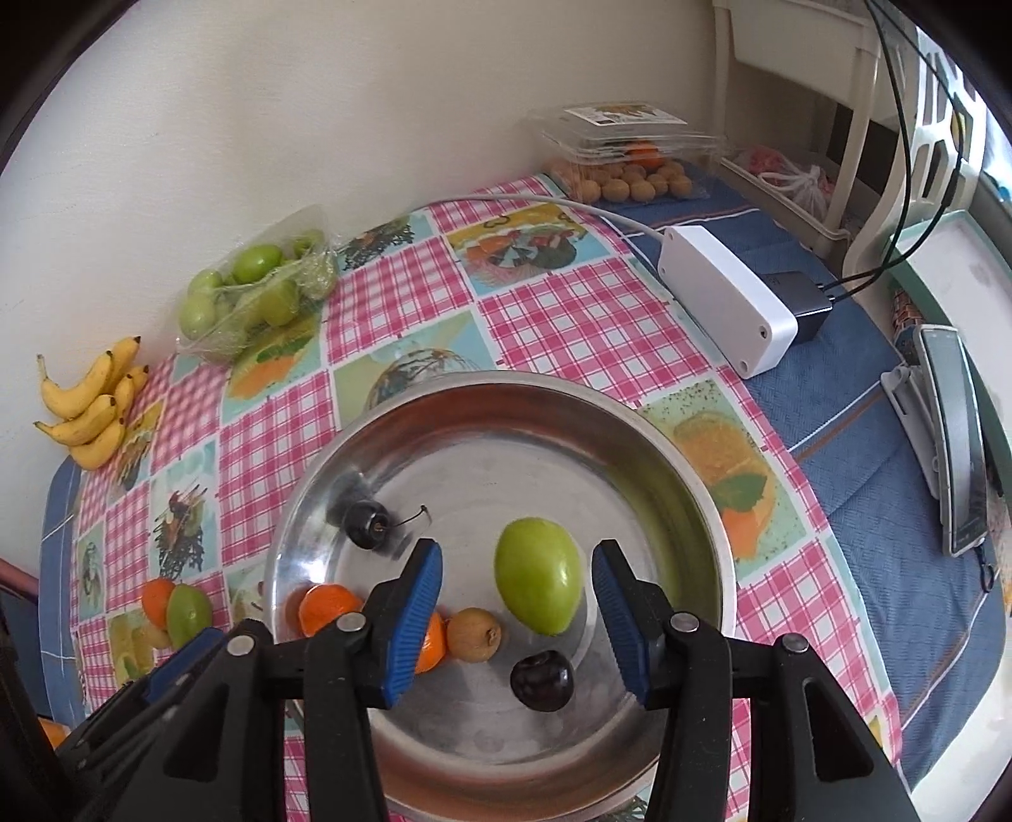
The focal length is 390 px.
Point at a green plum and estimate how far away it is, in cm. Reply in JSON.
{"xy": [539, 582], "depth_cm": 15.0}
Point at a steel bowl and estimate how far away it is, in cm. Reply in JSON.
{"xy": [631, 444], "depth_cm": 18.4}
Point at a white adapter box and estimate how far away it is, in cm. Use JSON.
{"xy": [727, 299], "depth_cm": 20.3}
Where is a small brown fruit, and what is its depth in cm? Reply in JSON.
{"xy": [473, 632], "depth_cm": 15.8}
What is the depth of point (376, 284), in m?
0.314
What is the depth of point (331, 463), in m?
0.200
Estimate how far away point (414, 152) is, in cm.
31.3
